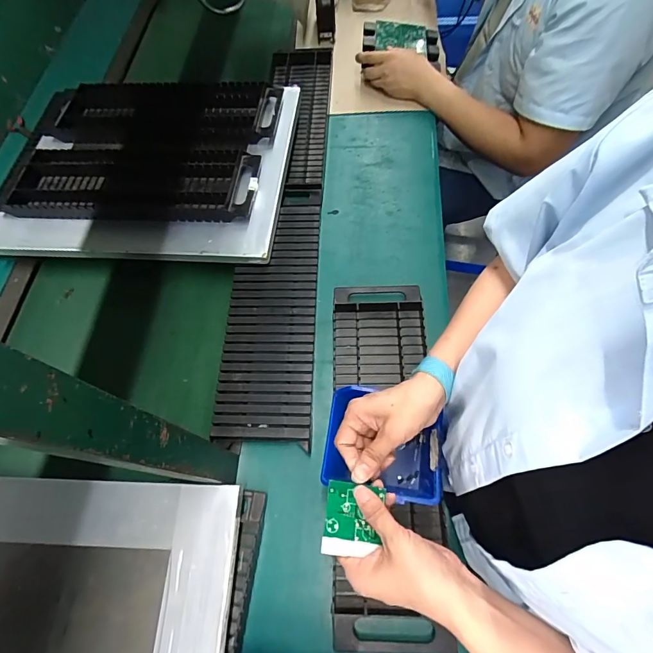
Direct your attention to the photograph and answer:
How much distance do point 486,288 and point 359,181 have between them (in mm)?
437

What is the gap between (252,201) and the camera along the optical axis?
25.60 inches

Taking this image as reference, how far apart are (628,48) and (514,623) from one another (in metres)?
0.79

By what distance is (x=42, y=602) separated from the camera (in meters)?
0.44

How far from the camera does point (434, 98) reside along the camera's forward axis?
2.597ft

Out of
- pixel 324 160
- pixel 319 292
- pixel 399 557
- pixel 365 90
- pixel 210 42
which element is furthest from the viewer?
pixel 210 42

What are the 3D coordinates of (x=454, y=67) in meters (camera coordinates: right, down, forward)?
(0.394, -0.800, 1.183)

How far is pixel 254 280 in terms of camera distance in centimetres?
61.9

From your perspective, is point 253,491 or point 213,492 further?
point 253,491

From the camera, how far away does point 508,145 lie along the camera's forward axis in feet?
2.46

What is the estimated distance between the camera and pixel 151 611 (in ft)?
1.42

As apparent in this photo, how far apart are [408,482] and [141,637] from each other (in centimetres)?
34.4

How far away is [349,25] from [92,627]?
127.4 cm

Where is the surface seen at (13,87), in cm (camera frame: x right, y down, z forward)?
(-17.7, -13.5, 21.6)

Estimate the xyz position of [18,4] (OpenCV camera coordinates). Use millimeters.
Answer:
(-179, -187, 222)

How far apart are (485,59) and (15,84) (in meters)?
0.89

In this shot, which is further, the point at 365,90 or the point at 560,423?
the point at 365,90

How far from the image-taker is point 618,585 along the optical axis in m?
0.17

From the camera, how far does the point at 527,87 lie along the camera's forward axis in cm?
69.8

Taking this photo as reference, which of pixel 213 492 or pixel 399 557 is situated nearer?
pixel 399 557

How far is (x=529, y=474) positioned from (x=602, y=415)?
5.4 centimetres

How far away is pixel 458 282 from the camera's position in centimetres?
146.0

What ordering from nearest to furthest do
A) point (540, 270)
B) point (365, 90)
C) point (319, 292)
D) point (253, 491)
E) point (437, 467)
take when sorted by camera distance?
point (540, 270) < point (437, 467) < point (253, 491) < point (319, 292) < point (365, 90)
